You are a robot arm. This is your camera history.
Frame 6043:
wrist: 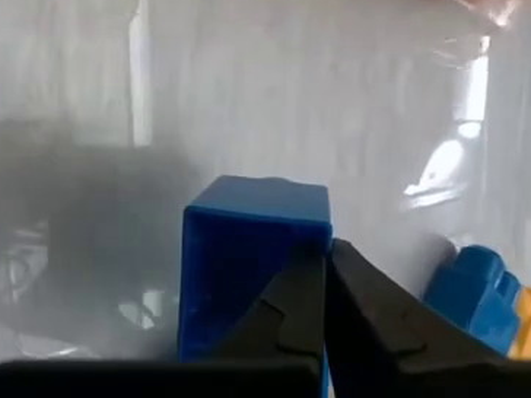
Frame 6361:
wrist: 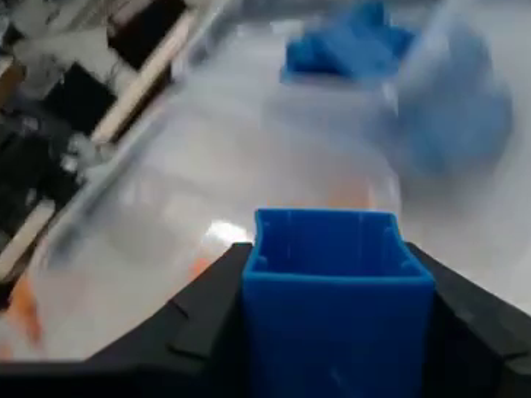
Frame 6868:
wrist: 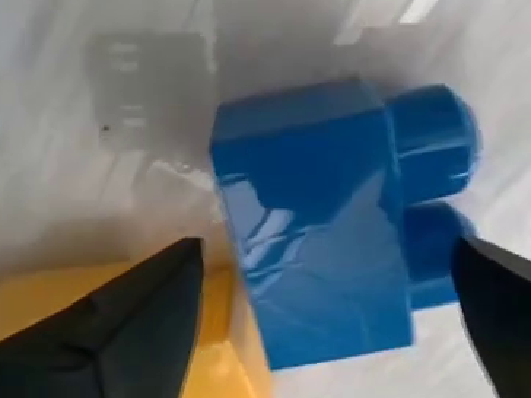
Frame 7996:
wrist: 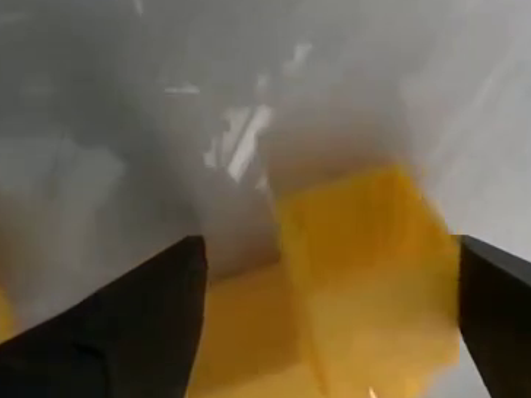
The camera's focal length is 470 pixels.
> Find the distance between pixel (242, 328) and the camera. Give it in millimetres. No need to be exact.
112
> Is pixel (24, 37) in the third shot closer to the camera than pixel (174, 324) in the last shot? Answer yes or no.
No.
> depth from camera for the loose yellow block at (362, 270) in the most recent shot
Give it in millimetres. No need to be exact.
94
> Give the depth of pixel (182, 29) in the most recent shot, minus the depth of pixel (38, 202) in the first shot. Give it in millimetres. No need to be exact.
-52
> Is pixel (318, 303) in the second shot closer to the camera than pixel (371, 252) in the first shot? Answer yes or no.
Yes.
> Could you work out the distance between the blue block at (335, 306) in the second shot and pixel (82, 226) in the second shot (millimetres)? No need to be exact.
666
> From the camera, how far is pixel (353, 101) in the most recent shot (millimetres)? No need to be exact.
103
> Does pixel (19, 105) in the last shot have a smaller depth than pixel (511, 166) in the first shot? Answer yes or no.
Yes.
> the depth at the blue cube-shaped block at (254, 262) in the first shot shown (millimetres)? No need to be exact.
98
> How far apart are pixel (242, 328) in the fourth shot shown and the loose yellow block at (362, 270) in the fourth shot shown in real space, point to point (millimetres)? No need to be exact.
35
